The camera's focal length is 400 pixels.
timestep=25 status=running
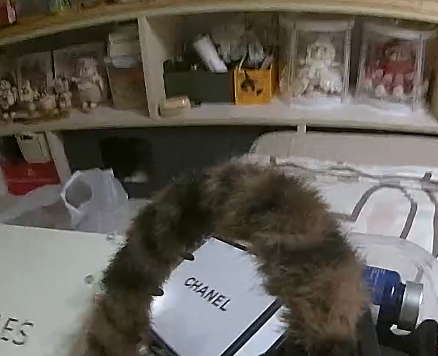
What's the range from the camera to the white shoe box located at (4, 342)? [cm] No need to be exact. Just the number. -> 30
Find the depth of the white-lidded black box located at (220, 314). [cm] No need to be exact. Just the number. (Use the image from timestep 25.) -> 23
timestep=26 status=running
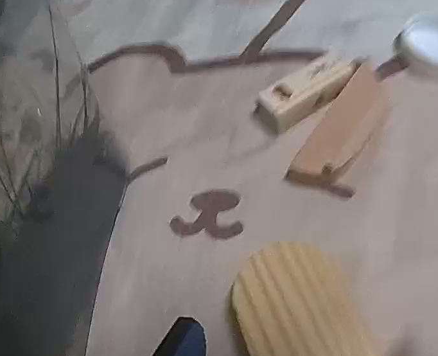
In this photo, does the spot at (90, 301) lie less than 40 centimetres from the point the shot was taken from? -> Yes.
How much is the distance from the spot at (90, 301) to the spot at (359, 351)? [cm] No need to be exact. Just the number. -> 13
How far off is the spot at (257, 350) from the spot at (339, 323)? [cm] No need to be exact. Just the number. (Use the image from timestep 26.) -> 3
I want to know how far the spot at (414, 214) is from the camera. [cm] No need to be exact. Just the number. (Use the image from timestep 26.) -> 17
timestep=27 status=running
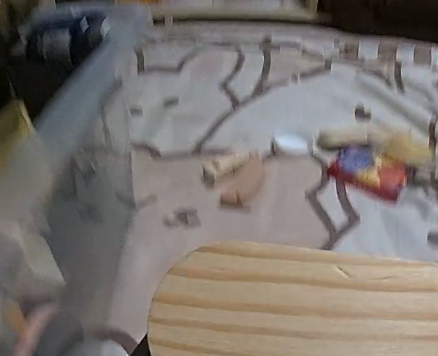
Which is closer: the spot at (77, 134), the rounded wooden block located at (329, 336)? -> rounded wooden block located at (329, 336)
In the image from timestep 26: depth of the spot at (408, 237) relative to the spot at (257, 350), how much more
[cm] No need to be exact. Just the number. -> 3
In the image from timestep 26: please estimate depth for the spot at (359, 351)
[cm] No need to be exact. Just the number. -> 13
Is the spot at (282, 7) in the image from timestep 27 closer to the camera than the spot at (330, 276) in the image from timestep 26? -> No.
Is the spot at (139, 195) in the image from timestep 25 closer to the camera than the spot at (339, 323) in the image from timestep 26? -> No.
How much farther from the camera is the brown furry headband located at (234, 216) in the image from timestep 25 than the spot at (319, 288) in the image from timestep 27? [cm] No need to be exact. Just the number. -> 3
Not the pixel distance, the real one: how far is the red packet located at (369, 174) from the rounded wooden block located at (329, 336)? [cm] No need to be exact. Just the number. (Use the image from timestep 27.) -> 38
